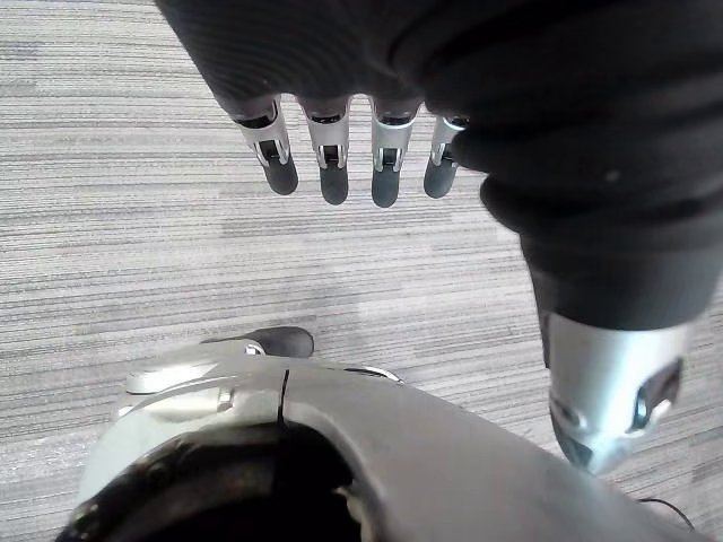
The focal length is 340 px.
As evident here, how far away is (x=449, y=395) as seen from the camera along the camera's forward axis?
654 mm

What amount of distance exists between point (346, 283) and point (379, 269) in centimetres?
6.6

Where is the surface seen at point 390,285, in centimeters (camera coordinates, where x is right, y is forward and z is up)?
(3.5, 62.7, -0.7)

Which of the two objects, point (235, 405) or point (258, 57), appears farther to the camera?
point (235, 405)

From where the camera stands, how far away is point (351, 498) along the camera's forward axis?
0.081m

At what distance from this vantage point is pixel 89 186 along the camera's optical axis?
52.9cm

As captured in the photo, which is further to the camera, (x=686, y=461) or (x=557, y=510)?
(x=686, y=461)

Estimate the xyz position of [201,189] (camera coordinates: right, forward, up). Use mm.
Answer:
(-277, 561, 151)

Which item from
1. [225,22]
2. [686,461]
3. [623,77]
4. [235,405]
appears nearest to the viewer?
[623,77]

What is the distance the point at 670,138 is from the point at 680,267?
2.2 cm

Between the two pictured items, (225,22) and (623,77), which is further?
(225,22)

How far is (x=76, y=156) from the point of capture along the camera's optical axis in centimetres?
52.7

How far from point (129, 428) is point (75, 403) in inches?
21.19

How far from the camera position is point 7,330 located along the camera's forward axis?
0.499 m

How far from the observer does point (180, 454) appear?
0.333 feet

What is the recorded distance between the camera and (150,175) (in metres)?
0.546

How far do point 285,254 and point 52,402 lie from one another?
408 millimetres

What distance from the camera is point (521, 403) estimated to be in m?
0.691

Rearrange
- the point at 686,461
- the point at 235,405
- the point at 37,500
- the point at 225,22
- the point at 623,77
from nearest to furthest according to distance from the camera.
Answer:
the point at 623,77 → the point at 225,22 → the point at 235,405 → the point at 37,500 → the point at 686,461

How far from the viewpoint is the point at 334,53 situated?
7.0 centimetres

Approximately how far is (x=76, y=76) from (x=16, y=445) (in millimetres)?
568

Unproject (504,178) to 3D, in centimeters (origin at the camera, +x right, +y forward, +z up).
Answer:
(2.5, 6.3, 1.9)

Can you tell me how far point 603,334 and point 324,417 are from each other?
0.072 meters
